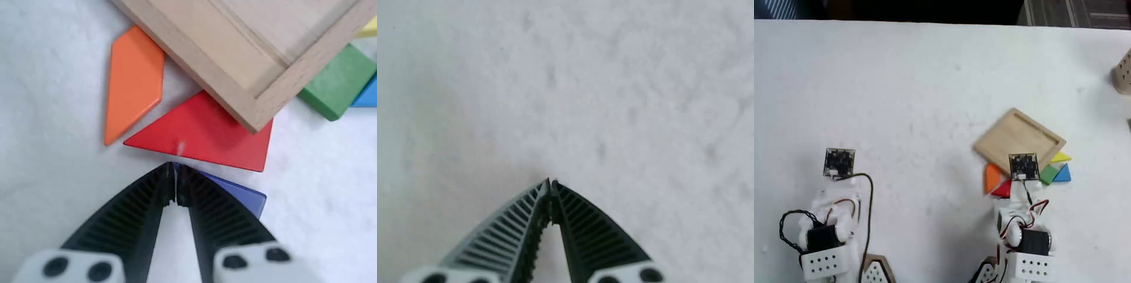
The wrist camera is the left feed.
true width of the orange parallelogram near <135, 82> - 1.1 inches.
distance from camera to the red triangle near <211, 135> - 5.4 inches.
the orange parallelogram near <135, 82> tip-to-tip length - 2.0 inches.
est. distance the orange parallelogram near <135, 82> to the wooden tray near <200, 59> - 1.4 inches.
